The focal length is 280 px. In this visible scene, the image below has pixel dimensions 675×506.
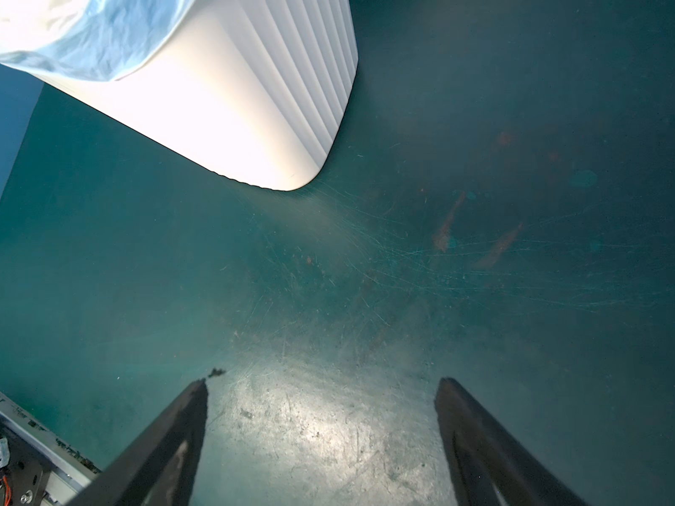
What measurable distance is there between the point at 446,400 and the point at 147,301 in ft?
1.269

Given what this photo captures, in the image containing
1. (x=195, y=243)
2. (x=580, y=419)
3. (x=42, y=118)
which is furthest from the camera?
(x=42, y=118)

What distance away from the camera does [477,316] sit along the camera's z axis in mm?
259

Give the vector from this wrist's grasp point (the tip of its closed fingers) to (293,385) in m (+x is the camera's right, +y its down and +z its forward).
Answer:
(-0.037, 0.080, 0.196)

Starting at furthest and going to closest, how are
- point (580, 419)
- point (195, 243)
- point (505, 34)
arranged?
point (195, 243) > point (505, 34) > point (580, 419)

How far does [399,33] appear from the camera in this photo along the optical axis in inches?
12.43

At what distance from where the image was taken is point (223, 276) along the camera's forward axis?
0.333 metres

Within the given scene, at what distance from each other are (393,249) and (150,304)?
31.3cm

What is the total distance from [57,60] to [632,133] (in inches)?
15.25

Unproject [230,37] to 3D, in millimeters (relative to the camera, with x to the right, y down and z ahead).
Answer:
(-57, -106, 139)

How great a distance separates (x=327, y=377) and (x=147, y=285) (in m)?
0.265

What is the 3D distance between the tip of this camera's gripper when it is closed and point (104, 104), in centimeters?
18.3

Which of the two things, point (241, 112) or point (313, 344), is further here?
point (313, 344)

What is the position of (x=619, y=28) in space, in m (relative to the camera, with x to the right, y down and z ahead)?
(0.252, -0.189, 0.260)

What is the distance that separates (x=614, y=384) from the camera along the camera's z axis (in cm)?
23.0

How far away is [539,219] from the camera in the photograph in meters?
0.257

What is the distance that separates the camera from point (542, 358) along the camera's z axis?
244 mm

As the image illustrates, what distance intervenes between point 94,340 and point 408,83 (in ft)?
1.658

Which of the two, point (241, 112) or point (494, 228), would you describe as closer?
point (241, 112)

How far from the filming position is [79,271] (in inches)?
15.87

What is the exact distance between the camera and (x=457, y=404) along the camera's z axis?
8.7 centimetres

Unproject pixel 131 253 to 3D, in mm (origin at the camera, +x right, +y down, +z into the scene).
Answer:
(-289, 0, 378)

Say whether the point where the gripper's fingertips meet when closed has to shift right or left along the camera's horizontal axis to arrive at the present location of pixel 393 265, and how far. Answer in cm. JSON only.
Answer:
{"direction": "right", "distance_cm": 6.2}

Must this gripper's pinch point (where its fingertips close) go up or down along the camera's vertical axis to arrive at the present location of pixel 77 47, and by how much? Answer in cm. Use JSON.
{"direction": "up", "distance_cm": 12.1}

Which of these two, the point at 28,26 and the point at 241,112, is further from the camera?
the point at 241,112

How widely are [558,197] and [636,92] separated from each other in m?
0.105

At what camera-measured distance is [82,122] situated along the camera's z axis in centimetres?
45.8
